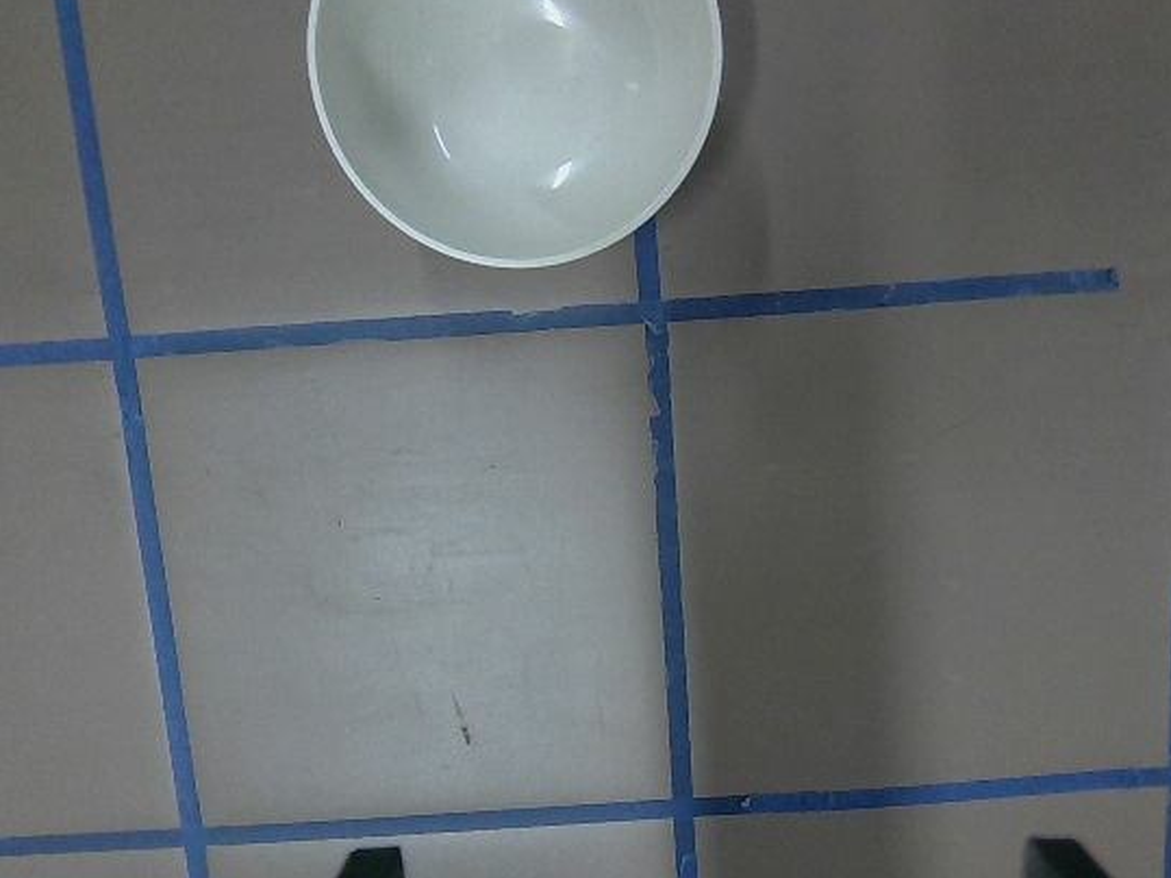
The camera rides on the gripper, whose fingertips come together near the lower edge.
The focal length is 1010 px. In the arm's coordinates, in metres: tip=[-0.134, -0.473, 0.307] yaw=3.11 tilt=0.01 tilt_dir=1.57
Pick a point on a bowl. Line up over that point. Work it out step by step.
Bowl: at (520, 118)
Where the gripper would land: (660, 541)
Error right in the image ≈ -0.057 m
Error up in the image ≈ 0.187 m
Image right, in the arm's axes = (cos(yaw), sin(yaw)) = (cos(3.11), sin(3.11)) = (-1.000, 0.032)
Image up, in the arm's axes = (-sin(yaw), cos(yaw)) = (-0.032, -1.000)
Move = error right · image right + error up · image up = -0.057 · (-1.000, 0.032) + 0.187 · (-0.032, -1.000) = (0.051, -0.189) m
Target = tip + move = (-0.134, -0.473) + (0.051, -0.189) = (-0.083, -0.662) m
Distance to move = √(0.051² + (-0.189)²) = 0.196 m
Already lined up (within 0.02 m)? 0.196 ≥ 0.02, so no
